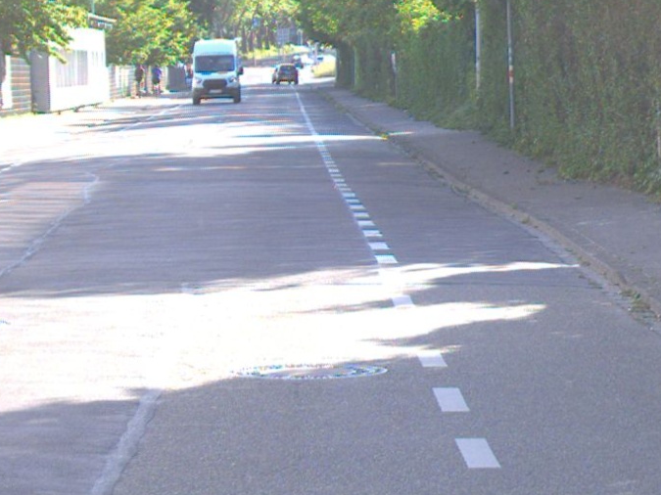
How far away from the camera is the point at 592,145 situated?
45816mm

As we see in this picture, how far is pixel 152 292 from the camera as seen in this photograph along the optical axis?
21.7m

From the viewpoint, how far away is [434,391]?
50.9 ft

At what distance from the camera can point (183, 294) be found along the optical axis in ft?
70.8

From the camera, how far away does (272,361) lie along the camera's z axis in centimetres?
1710

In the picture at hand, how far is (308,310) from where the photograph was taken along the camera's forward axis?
20187 millimetres

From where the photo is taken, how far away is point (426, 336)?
18.7 meters

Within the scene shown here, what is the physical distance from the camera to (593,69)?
44040 mm

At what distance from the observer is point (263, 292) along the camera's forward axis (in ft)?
72.2
